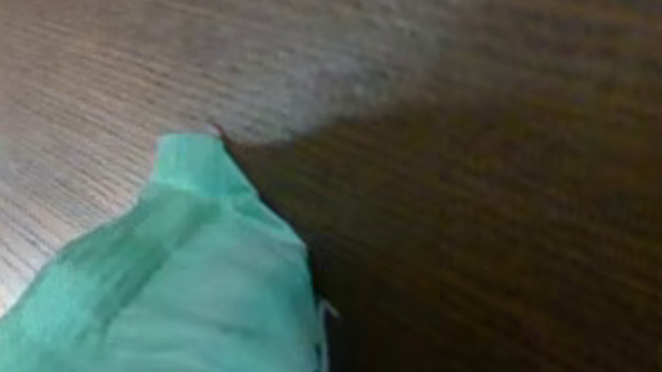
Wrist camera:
Prompt: Please tell me the depth of the spot at <368, 53> as seen from the camera. Use centimeters. Tell me briefly.
Response: Somewhere near 8.5 centimetres.

Prompt: The spot at <416, 85> or the spot at <1, 212>: which one is nearer the camera? Tell me briefly.
Response: the spot at <416, 85>

Prompt: I'd like the distance from the camera to the spot at <586, 96>. Use centimeters. Tell me briefly.
Response: Looks like 6.8 centimetres.

Prompt: Camera distance of the spot at <85, 12>? Use centimeters. Answer in a sentence.
Response: Its depth is about 13.1 centimetres.

